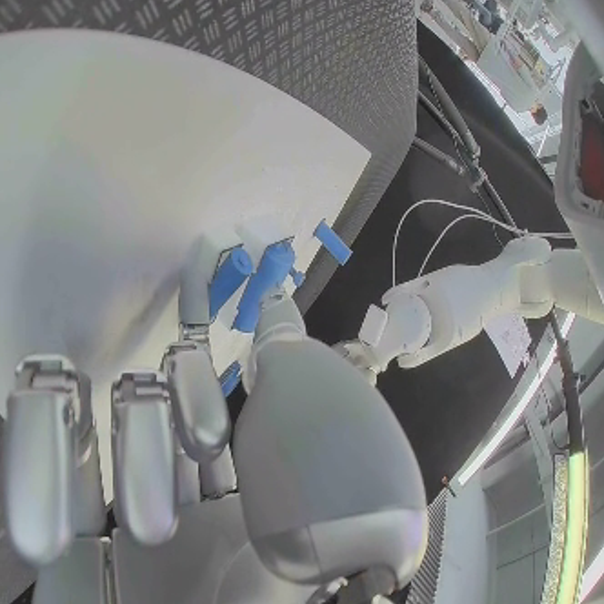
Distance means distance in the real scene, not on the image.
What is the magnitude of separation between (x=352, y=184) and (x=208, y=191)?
25.8 cm

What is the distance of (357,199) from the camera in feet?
1.364

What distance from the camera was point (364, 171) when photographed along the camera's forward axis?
1.151 ft

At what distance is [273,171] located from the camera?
144 millimetres

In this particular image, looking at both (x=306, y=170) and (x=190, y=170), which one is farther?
(x=306, y=170)

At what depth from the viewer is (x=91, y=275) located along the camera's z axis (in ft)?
0.222

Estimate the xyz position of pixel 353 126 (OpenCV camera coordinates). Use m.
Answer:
(0.054, -0.132, 0.217)

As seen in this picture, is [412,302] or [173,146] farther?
[412,302]

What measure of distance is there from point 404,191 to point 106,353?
838 mm

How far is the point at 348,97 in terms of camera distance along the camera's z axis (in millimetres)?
175

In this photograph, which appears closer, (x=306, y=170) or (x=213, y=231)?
(x=213, y=231)

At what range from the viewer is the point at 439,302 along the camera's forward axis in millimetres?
391

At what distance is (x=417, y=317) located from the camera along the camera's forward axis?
38.0cm

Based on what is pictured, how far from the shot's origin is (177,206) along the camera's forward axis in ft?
0.303

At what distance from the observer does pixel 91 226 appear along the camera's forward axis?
59 millimetres

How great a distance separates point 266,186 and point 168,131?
0.269 feet

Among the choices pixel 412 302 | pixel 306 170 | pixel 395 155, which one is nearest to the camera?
pixel 306 170

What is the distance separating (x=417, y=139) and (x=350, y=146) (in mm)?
579

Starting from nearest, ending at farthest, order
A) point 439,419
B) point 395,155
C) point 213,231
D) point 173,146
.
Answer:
1. point 173,146
2. point 213,231
3. point 395,155
4. point 439,419

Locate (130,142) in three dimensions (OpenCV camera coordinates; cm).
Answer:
(-4.9, -4.2, 5.8)

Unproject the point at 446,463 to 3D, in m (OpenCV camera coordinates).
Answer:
(0.757, 0.587, 1.034)

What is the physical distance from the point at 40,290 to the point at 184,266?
0.075 m

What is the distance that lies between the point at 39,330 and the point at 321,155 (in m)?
0.201
